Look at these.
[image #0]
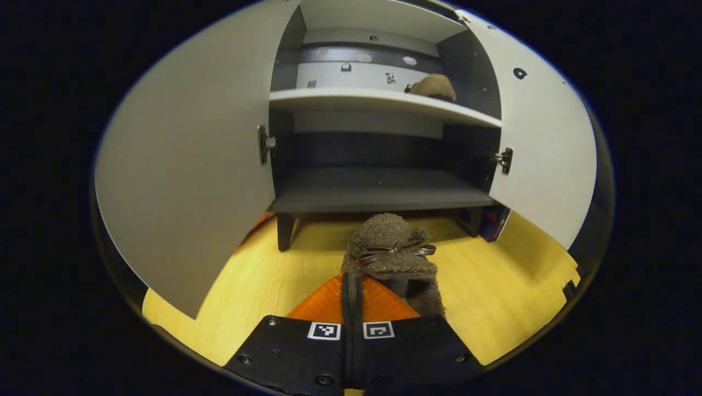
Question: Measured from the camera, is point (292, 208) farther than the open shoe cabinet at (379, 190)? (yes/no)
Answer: No.

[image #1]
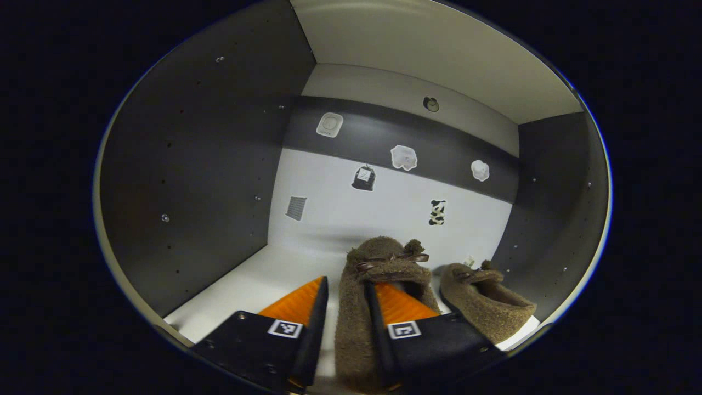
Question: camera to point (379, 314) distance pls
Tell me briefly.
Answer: Close to 76 mm.

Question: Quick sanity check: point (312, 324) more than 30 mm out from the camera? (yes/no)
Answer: Yes.

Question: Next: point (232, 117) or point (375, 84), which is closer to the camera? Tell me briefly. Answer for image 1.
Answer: Point (232, 117) sits closer.

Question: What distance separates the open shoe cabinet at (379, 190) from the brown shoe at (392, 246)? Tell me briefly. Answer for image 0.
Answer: 199 mm or so.

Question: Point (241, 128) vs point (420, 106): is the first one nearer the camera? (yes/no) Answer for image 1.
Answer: Yes.

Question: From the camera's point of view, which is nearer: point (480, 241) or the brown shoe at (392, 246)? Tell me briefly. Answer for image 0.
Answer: Looks like the brown shoe at (392, 246).

